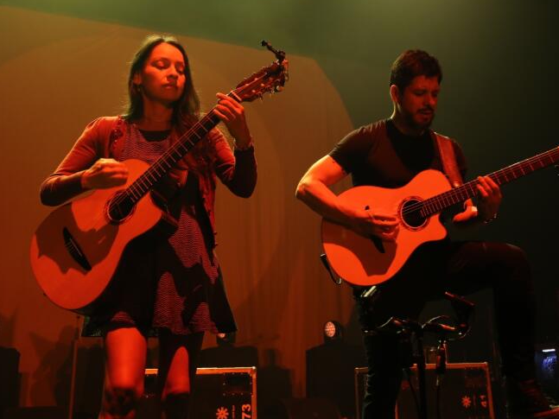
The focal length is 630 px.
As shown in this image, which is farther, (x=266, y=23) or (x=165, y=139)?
(x=266, y=23)

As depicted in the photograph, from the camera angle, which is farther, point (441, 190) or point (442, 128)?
point (442, 128)

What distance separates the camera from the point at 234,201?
7.05 meters

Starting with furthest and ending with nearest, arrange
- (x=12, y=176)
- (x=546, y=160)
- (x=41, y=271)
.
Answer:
1. (x=12, y=176)
2. (x=546, y=160)
3. (x=41, y=271)

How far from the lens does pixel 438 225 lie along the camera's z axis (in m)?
2.86

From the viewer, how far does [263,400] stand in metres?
6.60

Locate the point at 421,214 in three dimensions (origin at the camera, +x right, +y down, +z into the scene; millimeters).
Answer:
(652, 24, 2883)

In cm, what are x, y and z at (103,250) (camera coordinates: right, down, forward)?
(-66, 16, 240)

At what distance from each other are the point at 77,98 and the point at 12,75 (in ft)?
2.15

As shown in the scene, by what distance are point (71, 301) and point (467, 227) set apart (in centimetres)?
182

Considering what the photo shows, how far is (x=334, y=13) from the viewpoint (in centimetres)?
729

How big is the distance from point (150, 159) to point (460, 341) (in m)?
5.72

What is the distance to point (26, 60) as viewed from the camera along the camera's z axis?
660 cm

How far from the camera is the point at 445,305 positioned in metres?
7.59

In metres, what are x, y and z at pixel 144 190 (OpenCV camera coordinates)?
(-0.52, -0.07, 2.44)

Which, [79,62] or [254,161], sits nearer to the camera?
[254,161]

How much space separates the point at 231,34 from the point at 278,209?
6.77ft

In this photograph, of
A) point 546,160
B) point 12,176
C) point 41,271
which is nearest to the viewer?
point 41,271

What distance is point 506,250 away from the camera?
8.72 ft

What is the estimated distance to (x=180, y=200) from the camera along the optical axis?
2549mm

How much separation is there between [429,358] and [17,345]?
13.5 feet

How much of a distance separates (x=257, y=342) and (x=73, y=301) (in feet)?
15.3

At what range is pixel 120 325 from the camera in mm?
2293
